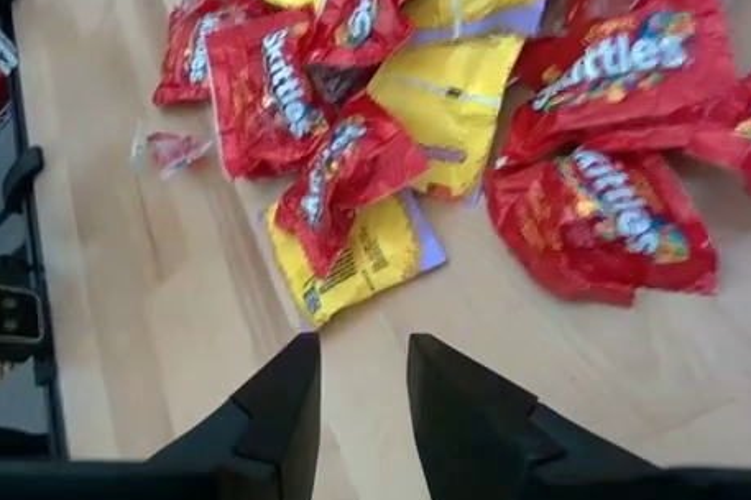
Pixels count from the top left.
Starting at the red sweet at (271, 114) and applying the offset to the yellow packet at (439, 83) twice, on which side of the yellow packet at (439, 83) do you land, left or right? right
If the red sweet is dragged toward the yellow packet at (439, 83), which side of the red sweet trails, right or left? left
